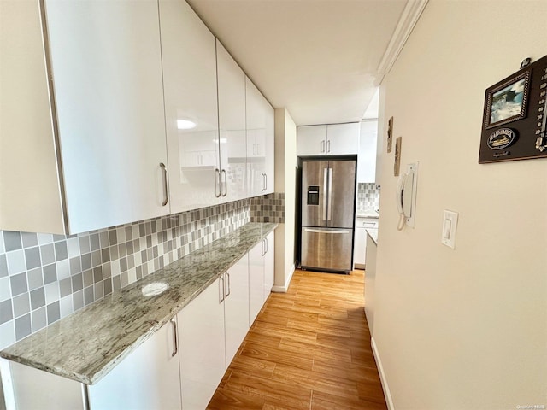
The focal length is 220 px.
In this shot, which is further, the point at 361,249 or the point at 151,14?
the point at 361,249

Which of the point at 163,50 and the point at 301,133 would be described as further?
the point at 301,133

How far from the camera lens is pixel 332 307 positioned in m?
2.57

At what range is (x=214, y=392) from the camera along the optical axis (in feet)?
4.74

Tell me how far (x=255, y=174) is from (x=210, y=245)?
0.78 meters

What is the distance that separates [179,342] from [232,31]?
1.73 m

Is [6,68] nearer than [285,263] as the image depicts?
Yes

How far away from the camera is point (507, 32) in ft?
1.81

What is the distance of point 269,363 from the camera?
70.1 inches

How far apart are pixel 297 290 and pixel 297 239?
3.38 feet

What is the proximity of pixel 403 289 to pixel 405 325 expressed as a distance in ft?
0.60

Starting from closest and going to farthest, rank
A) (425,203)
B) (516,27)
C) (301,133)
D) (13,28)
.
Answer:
(516,27)
(13,28)
(425,203)
(301,133)

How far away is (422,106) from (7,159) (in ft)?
5.34

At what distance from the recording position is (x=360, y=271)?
365 centimetres

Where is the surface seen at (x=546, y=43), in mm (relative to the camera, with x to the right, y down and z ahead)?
(560, -330, 452)

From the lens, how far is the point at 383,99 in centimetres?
184

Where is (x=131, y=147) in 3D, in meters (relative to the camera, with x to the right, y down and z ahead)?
(-0.53, -0.22, 0.83)

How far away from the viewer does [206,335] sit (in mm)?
1284

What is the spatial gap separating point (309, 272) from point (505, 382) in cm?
318

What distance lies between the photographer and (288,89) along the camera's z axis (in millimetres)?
2125

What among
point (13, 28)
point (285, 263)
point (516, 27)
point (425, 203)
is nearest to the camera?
point (516, 27)

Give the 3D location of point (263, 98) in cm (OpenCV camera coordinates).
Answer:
(-10, -110, 228)

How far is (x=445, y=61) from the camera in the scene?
0.85 meters
